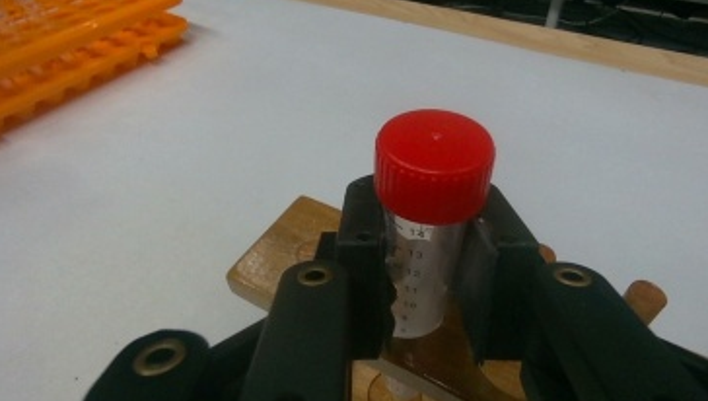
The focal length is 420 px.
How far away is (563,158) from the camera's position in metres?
0.261

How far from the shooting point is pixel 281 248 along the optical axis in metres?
0.119

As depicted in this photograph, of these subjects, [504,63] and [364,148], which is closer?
[364,148]

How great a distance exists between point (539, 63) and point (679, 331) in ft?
0.782

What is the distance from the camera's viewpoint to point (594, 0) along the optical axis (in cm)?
176.4

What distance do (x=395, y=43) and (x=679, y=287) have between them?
287 millimetres

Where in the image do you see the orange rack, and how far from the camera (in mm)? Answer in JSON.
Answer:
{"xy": [57, 30], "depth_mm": 321}

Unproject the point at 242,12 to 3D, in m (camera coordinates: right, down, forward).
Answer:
(-0.117, -0.198, 0.444)

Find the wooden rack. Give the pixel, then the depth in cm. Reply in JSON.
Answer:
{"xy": [279, 248], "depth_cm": 11.9}

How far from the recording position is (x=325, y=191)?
25.5 centimetres

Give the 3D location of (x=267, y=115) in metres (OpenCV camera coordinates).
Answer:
(-0.063, -0.062, 0.313)

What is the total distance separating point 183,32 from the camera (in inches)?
15.39

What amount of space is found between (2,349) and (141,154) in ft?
0.441

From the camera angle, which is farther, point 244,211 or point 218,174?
point 218,174

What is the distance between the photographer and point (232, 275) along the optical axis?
115mm

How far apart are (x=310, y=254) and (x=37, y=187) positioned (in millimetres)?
244

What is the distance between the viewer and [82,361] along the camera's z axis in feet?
0.631

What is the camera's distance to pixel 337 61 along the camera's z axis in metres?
0.363

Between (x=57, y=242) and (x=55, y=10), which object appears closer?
(x=57, y=242)
